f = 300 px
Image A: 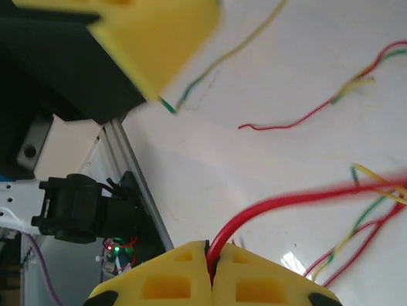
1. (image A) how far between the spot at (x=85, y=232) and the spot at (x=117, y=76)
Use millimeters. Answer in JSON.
{"answer_mm": 361}
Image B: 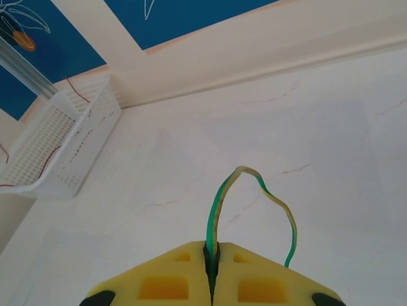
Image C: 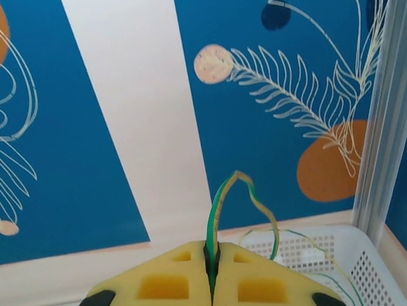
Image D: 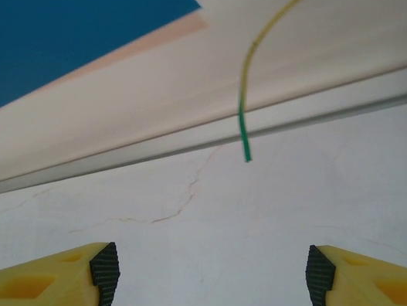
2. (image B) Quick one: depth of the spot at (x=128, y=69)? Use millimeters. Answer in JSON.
{"answer_mm": 752}
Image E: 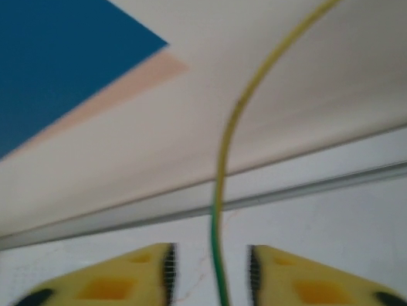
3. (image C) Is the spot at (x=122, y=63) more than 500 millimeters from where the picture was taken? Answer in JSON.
{"answer": false}
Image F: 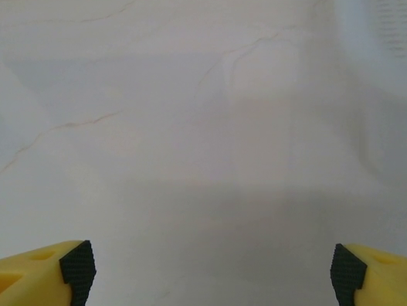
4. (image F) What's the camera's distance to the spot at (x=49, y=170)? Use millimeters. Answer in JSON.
{"answer_mm": 230}
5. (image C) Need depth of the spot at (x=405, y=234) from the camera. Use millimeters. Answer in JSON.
{"answer_mm": 462}
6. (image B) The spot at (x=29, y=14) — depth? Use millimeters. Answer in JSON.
{"answer_mm": 696}
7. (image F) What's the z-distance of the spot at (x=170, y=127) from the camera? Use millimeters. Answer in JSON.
{"answer_mm": 236}
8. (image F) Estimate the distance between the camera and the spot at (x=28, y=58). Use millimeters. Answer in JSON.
{"answer_mm": 329}
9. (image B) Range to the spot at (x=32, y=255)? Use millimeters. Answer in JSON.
{"answer_mm": 646}
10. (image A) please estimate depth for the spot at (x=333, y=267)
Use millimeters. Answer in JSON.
{"answer_mm": 251}
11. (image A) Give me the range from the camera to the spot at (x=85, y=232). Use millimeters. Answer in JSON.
{"answer_mm": 408}
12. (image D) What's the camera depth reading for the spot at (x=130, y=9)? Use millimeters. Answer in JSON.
{"answer_mm": 174}
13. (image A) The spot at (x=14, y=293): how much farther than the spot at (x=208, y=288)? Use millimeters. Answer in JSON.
{"answer_mm": 2359}
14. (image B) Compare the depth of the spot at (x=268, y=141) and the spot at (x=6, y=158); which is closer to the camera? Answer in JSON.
{"answer": "spot at (x=268, y=141)"}
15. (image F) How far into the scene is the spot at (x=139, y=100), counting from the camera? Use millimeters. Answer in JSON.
{"answer_mm": 261}
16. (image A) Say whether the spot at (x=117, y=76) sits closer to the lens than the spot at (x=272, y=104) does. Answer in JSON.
{"answer": true}
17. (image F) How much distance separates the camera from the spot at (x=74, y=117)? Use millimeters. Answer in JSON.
{"answer_mm": 261}
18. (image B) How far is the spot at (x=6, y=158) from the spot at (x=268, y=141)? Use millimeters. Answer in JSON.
{"answer_mm": 669}
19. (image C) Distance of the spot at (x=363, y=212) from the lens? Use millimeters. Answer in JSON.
{"answer_mm": 527}
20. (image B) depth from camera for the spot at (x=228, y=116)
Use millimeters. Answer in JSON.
{"answer_mm": 595}
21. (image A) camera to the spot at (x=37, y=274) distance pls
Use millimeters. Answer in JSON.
{"answer_mm": 799}
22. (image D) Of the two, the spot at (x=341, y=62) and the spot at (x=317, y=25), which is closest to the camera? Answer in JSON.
{"answer": "spot at (x=317, y=25)"}
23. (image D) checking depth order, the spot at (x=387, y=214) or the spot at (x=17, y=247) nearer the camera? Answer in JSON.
{"answer": "spot at (x=387, y=214)"}
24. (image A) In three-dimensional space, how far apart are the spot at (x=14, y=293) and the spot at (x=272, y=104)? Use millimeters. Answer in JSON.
{"answer_mm": 2861}
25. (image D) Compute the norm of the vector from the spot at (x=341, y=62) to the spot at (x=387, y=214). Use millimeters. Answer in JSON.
{"answer_mm": 119}
